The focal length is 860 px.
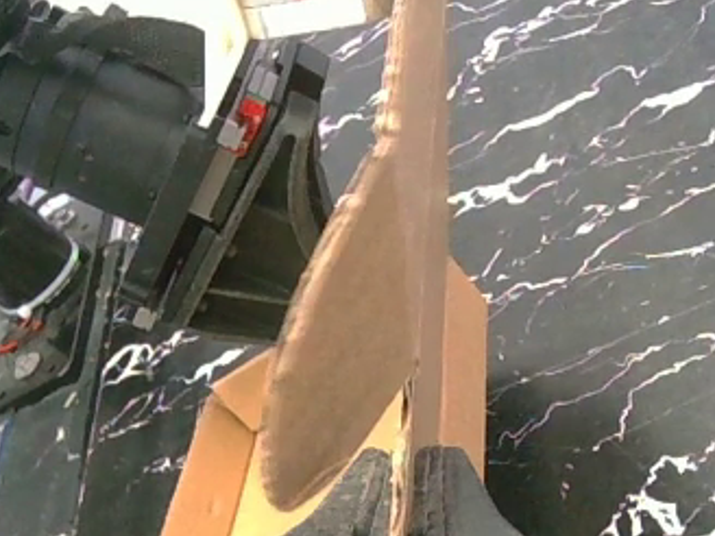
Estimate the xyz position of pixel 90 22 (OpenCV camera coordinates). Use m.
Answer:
(-0.086, -0.079, 0.301)

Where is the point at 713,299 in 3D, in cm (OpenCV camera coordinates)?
(13.4, 1.1, 31.2)

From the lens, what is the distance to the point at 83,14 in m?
0.305

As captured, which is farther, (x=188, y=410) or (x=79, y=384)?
(x=79, y=384)

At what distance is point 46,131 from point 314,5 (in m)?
0.097

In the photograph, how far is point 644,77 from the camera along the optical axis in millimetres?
423

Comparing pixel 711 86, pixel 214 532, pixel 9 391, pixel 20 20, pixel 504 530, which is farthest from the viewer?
pixel 9 391

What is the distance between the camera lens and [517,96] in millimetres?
471

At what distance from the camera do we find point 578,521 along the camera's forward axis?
0.920 feet

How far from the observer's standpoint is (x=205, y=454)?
0.363 m

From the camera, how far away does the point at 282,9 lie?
0.262 meters

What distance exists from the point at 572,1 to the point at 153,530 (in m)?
0.368

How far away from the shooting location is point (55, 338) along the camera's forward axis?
55.5 cm

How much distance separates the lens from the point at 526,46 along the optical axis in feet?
1.636

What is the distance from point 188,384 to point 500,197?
0.615 ft

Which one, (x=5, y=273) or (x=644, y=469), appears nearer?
(x=644, y=469)

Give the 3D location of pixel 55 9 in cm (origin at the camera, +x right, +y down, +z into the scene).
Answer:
(-9.6, -8.2, 29.7)

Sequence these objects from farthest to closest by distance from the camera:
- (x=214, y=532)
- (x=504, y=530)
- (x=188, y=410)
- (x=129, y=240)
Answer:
1. (x=129, y=240)
2. (x=188, y=410)
3. (x=214, y=532)
4. (x=504, y=530)

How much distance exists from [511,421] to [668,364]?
0.208 feet

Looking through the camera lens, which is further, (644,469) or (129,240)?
(129,240)

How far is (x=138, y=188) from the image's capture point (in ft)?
0.973

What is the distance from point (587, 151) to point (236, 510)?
9.06 inches

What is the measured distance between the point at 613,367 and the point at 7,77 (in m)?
0.227
